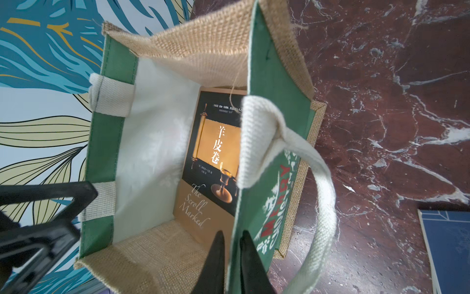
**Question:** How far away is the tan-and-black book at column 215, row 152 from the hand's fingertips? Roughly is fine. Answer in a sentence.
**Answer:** The tan-and-black book at column 215, row 152 is 14 cm away.

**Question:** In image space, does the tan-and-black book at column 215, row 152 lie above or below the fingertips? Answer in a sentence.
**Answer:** In the 2D image, the tan-and-black book at column 215, row 152 is above the fingertips.

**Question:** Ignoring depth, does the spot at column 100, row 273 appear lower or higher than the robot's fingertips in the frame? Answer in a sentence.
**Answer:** In the frame, the spot at column 100, row 273 appears lower than the robot's fingertips.

